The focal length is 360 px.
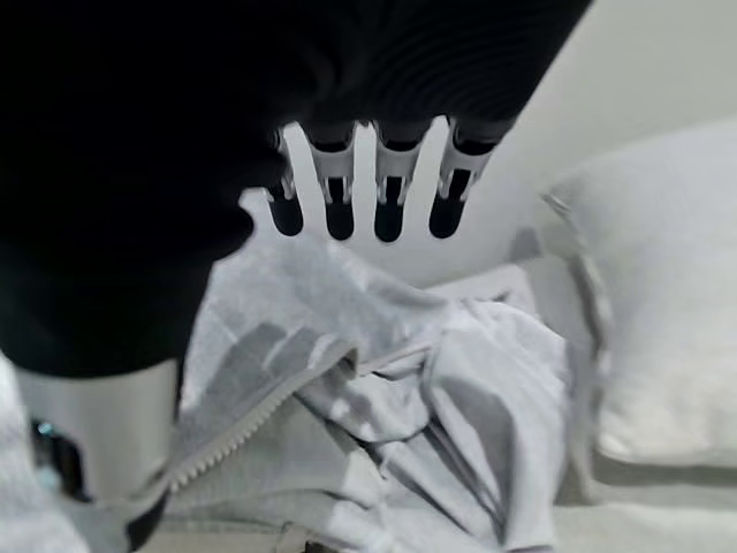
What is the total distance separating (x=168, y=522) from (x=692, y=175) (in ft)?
1.44

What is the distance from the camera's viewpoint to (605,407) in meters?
0.26

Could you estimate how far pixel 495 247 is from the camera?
0.56m

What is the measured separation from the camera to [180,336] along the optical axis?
73 mm

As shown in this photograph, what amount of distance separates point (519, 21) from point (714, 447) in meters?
0.28

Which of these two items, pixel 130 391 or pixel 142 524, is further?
pixel 142 524

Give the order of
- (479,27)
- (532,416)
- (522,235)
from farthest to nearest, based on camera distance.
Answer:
(522,235) > (532,416) > (479,27)

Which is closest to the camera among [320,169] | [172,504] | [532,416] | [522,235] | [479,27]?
[479,27]

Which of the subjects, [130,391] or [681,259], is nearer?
[130,391]

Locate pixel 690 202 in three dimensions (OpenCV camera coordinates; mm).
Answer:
(264, -71, 281)

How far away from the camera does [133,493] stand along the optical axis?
3.00 inches

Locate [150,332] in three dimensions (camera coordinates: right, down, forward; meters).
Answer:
(-0.035, 0.007, 0.064)

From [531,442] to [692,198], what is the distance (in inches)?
9.06

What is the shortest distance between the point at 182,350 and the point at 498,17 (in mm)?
84

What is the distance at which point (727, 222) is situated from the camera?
0.847 feet

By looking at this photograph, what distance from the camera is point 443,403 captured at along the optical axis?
0.29m

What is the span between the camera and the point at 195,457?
0.527 feet

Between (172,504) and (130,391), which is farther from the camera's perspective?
(172,504)

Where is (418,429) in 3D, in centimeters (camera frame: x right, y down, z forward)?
(5.8, 11.6, 31.4)

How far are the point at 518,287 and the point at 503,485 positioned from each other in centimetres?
29.6

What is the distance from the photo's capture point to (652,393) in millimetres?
239

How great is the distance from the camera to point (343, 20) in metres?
0.05

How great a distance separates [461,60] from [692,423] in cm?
27.5
